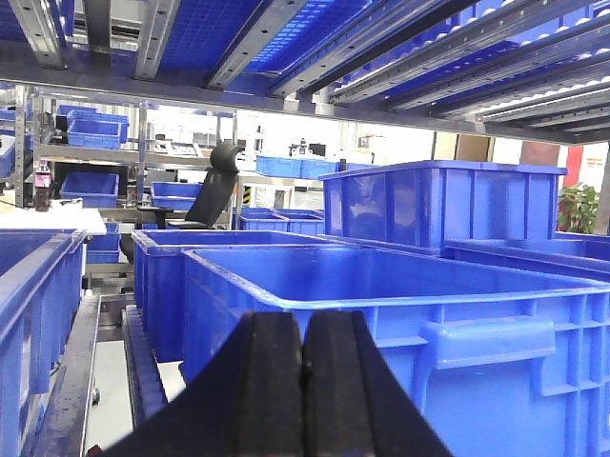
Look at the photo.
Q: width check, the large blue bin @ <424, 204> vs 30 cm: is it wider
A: Nope.
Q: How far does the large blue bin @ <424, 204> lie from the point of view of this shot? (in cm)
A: The large blue bin @ <424, 204> appears at a camera distance of 84.6 cm.
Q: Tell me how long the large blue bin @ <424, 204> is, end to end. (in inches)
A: Lengthwise, the large blue bin @ <424, 204> comes in at around 19.6 in.
